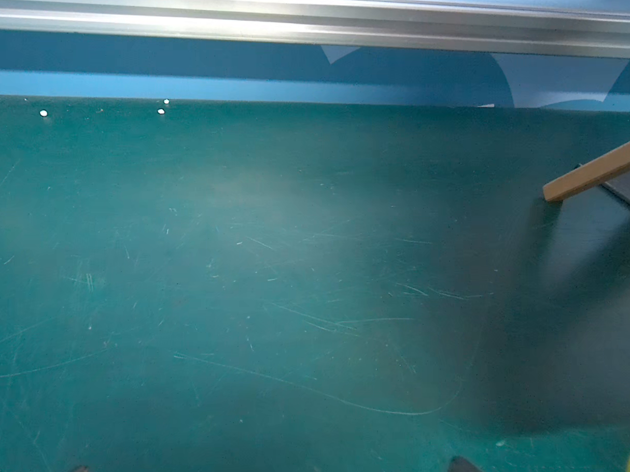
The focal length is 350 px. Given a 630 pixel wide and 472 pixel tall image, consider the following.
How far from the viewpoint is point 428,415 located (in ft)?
0.585

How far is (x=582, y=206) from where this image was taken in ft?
1.059

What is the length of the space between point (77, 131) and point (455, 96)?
38.6 centimetres

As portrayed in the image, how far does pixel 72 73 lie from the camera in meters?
0.317

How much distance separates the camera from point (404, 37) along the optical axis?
0.328 metres

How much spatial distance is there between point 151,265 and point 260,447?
120 millimetres

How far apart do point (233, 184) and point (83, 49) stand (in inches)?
7.85

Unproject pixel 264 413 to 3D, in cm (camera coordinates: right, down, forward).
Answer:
(-2.5, 8.1, 16.2)

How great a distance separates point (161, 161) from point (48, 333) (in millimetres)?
151

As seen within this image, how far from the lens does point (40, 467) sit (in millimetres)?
127

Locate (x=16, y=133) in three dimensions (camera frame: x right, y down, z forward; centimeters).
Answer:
(-25.1, -8.1, 26.8)

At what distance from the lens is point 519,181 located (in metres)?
0.335

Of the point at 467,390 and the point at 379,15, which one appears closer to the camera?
the point at 467,390

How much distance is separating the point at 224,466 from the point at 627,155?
0.316 meters

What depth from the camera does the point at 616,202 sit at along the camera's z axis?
333mm

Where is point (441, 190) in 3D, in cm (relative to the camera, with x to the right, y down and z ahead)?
(10.1, -3.3, 30.7)

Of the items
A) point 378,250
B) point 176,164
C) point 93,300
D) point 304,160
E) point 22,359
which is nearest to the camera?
point 22,359

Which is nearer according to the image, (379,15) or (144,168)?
(144,168)

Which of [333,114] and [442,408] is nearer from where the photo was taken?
[442,408]

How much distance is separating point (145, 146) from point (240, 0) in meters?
0.134

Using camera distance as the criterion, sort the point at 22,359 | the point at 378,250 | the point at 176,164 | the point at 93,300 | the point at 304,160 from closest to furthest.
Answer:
the point at 22,359 → the point at 93,300 → the point at 378,250 → the point at 176,164 → the point at 304,160

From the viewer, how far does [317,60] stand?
0.367m

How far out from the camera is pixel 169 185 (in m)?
0.256
